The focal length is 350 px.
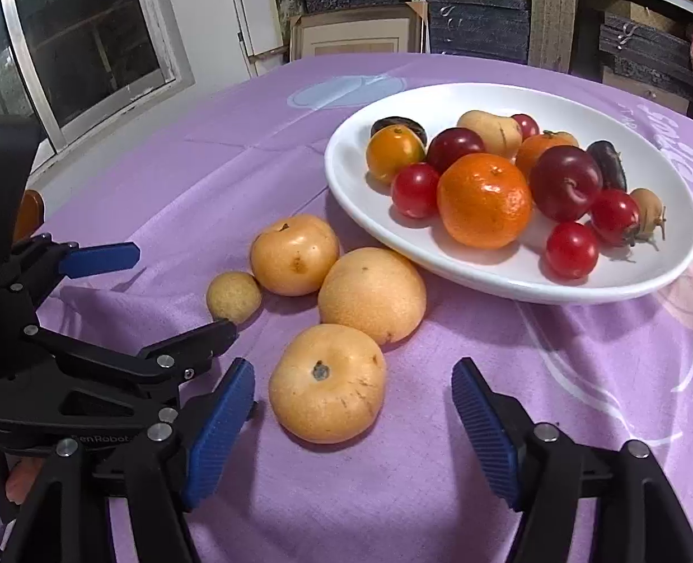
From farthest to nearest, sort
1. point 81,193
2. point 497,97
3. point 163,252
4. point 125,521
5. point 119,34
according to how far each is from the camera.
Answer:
point 119,34, point 81,193, point 497,97, point 163,252, point 125,521

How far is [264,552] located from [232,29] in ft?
5.313

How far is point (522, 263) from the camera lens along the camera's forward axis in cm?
15.8

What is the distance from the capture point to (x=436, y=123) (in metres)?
0.267

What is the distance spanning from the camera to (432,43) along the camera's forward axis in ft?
3.589

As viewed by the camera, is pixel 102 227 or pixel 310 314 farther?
pixel 102 227

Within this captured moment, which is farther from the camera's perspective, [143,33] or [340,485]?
[143,33]

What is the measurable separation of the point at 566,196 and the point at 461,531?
5.82 inches

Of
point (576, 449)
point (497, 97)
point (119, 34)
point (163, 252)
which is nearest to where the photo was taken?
point (576, 449)

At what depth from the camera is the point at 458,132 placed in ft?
0.588

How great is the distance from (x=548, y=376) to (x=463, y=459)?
5.2 cm

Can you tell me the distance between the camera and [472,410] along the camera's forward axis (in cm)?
9.6

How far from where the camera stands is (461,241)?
0.161m

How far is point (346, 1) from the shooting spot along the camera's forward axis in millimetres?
1159

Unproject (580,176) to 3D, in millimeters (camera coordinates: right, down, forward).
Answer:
(109, -49, 128)

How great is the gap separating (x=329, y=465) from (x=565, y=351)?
0.112m

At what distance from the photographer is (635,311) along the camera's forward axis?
0.133 meters

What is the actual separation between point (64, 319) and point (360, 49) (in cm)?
138.2

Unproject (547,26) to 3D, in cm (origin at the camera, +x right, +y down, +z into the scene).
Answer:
(69.6, -88.4, 79.3)

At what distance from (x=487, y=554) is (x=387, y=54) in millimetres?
721

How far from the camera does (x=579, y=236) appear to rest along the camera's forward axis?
0.133 m

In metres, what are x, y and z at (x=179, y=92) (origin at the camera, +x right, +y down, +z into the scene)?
(-0.666, -0.746, 1.098)

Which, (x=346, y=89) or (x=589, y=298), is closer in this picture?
(x=589, y=298)
